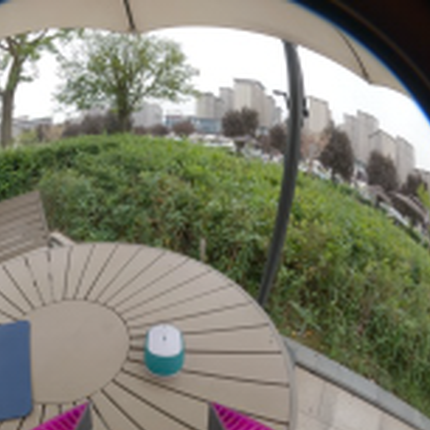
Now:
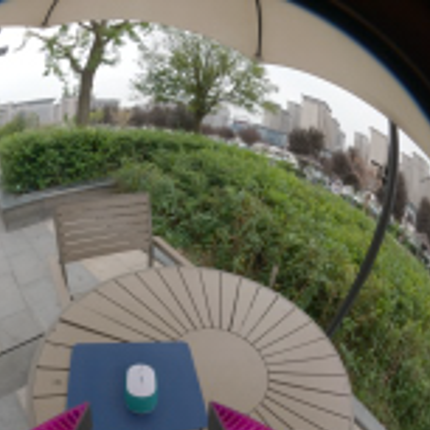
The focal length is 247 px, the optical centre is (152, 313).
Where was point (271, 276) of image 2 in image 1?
[200, 251]
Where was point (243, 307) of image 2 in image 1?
[111, 272]
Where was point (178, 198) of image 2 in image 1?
[98, 196]
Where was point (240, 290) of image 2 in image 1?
[113, 256]
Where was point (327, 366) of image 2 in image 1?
[233, 318]
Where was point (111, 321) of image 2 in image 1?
out of view
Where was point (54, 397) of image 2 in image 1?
out of view
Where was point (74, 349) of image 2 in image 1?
out of view
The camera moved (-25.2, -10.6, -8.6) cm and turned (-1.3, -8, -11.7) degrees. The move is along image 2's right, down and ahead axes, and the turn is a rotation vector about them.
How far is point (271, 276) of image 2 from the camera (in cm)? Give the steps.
In image 1: (200, 251)
Lens distortion: too large to triangulate
Estimated depth ≈ 178.3 cm
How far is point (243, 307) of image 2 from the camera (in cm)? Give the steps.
In image 1: (111, 272)
Lens distortion: too large to triangulate
Estimated depth ≈ 67.3 cm
